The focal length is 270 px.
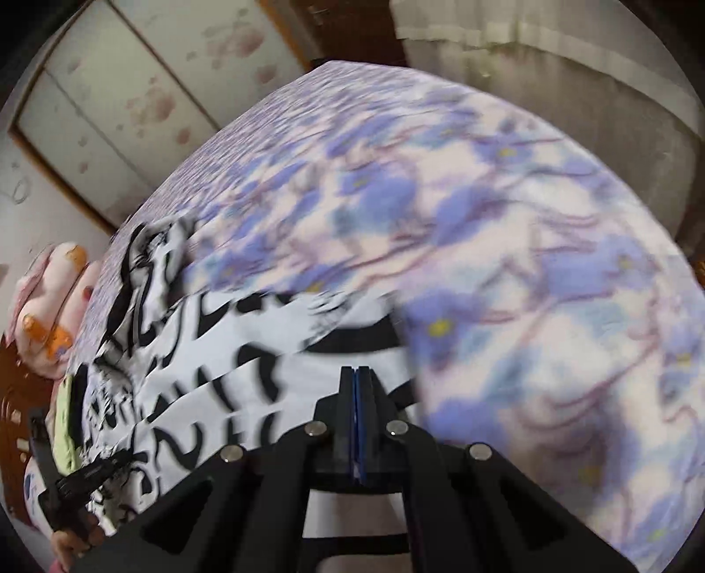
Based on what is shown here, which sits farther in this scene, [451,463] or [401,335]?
[401,335]

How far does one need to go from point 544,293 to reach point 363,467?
0.390 feet

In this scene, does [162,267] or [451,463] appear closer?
[451,463]

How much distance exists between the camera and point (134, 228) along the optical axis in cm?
85.4

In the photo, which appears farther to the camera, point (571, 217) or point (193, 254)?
point (193, 254)

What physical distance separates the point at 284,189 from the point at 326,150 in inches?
2.61

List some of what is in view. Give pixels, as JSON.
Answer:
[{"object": "curtain", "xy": [528, 26]}]

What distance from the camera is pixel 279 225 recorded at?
0.24m

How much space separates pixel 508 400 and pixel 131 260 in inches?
16.53

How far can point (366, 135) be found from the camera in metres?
0.25

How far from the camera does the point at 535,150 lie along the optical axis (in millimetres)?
148

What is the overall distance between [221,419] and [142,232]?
1.079 ft

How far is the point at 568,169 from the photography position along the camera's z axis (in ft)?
0.43

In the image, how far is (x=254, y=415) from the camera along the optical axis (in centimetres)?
14.1

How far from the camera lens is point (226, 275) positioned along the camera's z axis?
24.6 centimetres

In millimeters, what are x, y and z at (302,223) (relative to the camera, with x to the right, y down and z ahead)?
(-45, -69, 226)

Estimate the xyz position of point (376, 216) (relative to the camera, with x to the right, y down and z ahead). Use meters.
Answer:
(0.016, -0.063, 0.189)

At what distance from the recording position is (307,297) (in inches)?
6.78
